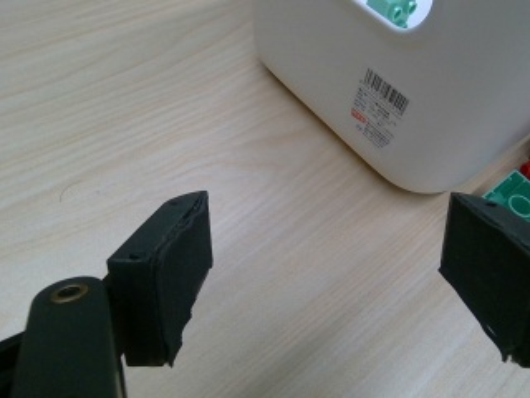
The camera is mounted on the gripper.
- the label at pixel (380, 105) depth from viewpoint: 16 centimetres.
